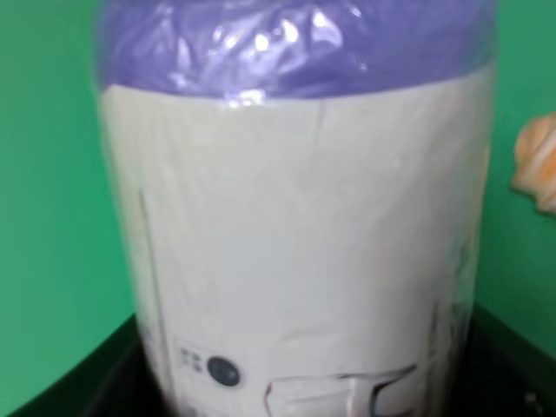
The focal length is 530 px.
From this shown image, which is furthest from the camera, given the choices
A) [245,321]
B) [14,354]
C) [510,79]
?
[510,79]

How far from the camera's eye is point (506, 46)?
0.916ft

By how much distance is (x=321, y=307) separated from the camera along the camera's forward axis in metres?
0.07

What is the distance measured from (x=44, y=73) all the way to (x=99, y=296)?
0.11 metres

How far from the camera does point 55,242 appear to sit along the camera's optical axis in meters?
0.26

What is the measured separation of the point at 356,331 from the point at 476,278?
21.9 centimetres

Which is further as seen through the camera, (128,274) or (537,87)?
(537,87)

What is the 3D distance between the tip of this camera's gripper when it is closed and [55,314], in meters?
0.17

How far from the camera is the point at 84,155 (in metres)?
0.26

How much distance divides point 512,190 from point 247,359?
0.24 m

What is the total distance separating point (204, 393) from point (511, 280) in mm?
231

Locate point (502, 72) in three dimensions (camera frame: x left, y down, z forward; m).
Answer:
(-0.115, -0.073, 0.278)

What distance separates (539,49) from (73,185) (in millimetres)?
249

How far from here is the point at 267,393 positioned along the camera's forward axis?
0.07 meters

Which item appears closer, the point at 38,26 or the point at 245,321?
the point at 245,321

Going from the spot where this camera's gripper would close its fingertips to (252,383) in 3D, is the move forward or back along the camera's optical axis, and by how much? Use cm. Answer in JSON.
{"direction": "back", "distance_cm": 5.0}

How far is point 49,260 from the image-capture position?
0.26 meters

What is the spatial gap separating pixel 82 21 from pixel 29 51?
3.0 centimetres

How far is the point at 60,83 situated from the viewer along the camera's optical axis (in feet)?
0.86

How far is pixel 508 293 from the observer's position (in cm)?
27.1

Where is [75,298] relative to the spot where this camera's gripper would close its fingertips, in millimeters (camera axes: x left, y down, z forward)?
(103, 11, 132)

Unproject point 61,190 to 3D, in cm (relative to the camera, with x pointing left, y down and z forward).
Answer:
(10.8, -1.0, 25.8)

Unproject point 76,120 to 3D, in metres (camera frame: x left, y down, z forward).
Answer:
(0.101, -0.045, 0.262)

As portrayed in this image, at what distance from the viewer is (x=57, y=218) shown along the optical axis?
0.844 ft

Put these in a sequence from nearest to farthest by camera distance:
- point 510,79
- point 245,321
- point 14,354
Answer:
point 245,321, point 14,354, point 510,79

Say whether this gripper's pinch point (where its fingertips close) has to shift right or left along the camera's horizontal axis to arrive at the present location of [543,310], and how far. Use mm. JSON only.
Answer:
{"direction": "right", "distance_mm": 129}
